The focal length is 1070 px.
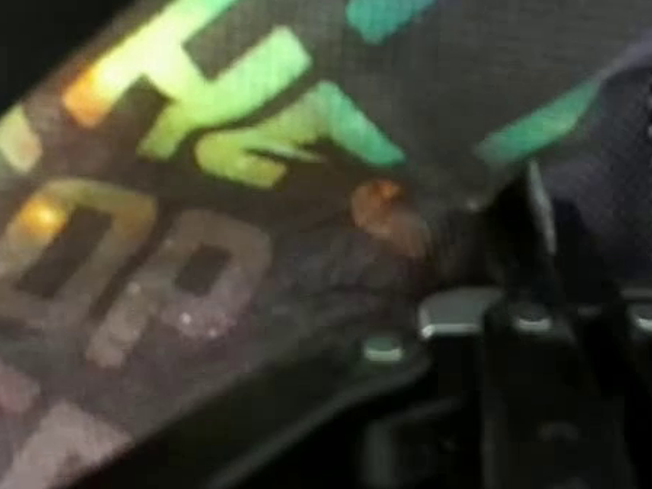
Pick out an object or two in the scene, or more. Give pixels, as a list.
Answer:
- dark cloth bag (204, 210)

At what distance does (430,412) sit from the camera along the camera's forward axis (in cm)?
12.4

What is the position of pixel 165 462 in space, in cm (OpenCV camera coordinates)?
(-1.5, 2.0, 10.3)

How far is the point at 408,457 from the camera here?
0.412 ft

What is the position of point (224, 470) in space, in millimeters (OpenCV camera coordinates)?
(-9, 21, 101)

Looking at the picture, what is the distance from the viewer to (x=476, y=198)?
5.95 inches

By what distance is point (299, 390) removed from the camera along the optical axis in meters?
0.113

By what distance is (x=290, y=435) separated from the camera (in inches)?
4.18

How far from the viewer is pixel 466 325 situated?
13.3cm

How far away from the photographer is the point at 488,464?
0.096m

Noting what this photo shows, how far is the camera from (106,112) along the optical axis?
14.1 cm
